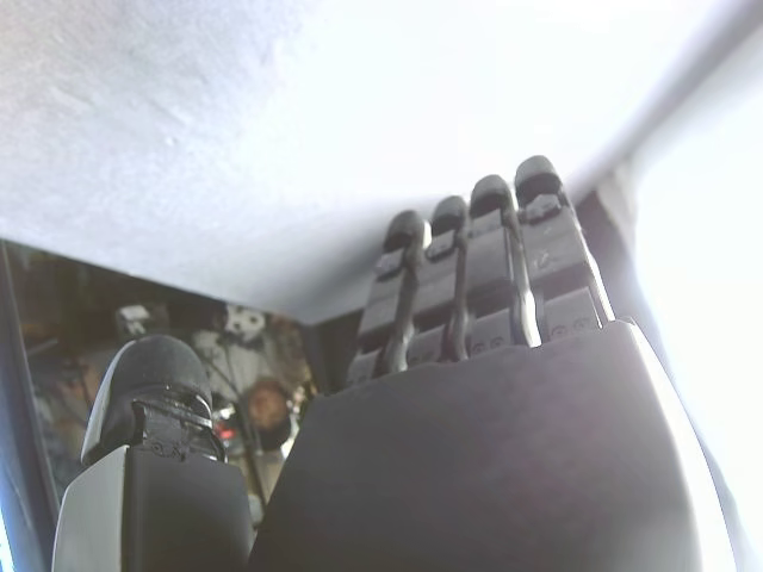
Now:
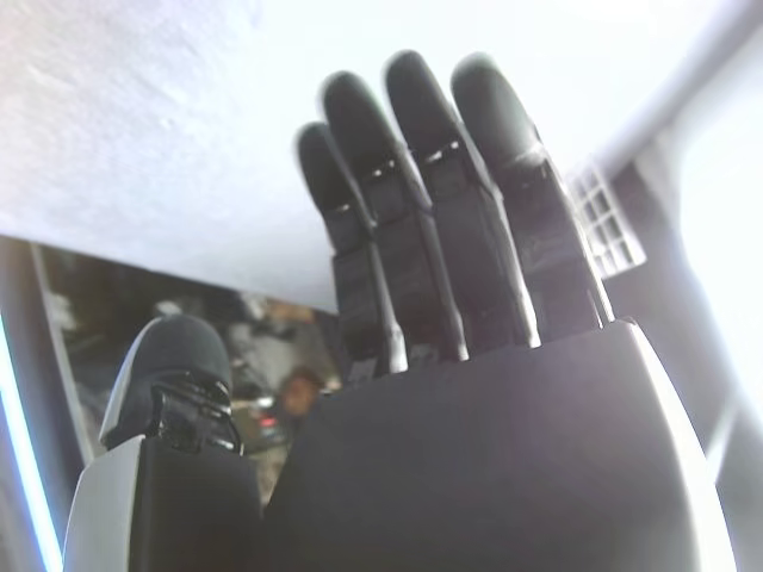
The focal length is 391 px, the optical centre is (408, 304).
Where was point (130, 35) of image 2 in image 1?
[150, 65]
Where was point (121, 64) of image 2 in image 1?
[137, 89]
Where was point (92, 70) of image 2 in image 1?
[109, 93]
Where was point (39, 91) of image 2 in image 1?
[57, 108]
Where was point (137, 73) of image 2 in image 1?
[151, 97]
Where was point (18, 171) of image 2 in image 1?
[22, 178]
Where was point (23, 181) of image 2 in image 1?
[24, 188]
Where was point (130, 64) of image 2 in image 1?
[145, 90]
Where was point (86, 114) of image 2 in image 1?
[96, 131]
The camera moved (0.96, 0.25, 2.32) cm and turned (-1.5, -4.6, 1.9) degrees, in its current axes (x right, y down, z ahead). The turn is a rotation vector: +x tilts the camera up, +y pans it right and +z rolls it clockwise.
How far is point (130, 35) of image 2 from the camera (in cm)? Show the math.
In image 1: (150, 65)
Lens distortion: small
Corrected for the turn = (150, 65) rotated by (1.5, 4.6, -1.9) degrees = (182, 71)
Parallax in x = 182 - 130 = 52 px
Pixels from centre = 182 - 408 = -226 px
Depth = (focal length × move right - pixels from centre × move ahead) / parallax = (391 × 0.96 - (-226) × 2.32) / 52 = (375.36 - (-524.32)) / 52 = 899.68 / 52 = 17.3 cm
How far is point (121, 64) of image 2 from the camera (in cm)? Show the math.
In image 1: (137, 89)
Lens distortion: small
Corrected for the turn = (137, 89) rotated by (1.5, 4.6, -1.9) degrees = (171, 95)
Parallax in x = 171 - 121 = 50 px
Pixels from centre = 171 - 408 = -237 px
Depth = (focal length × move right - pixels from centre × move ahead) / parallax = (391 × 0.96 - (-237) × 2.32) / 50 = (375.36 - (-549.84)) / 50 = 925.2 / 50 = 18.5 cm
